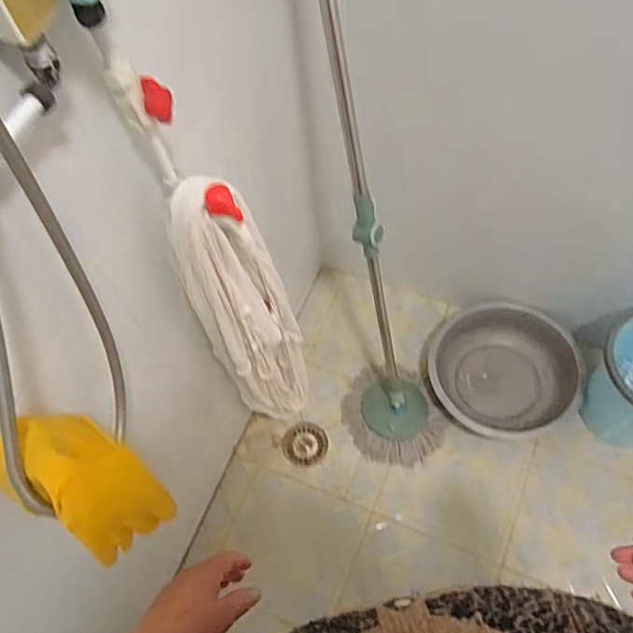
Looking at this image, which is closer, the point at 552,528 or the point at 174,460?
the point at 174,460

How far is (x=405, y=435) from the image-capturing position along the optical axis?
132.4 cm

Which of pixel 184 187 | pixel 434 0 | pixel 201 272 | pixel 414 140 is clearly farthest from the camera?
pixel 414 140

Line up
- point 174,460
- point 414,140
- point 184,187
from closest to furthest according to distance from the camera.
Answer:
point 184,187 → point 174,460 → point 414,140

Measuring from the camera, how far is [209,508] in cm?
125.6

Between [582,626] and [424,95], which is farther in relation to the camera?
[424,95]

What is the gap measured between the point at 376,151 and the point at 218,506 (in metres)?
0.94

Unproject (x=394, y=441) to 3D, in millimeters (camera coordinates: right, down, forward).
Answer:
(184, 300, 1320)

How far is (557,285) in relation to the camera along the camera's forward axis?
4.813 ft

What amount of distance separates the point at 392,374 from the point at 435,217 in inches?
18.16

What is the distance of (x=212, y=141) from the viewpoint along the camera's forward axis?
35.00 inches

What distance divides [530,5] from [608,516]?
108.1cm

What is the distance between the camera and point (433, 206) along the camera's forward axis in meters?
1.47

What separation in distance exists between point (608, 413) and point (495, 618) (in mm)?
1200

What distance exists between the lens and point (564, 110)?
1.31 meters

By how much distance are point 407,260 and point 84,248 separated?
3.402ft

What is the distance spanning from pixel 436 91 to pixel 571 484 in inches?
36.67

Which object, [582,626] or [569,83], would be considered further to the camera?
[569,83]

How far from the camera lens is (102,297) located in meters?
0.68

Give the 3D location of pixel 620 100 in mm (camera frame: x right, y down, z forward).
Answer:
(632, -449, 1251)

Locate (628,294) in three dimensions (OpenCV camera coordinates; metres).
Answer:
(0.747, -0.049, 1.405)

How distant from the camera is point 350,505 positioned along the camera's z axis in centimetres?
127.6

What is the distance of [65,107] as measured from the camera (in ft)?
1.77
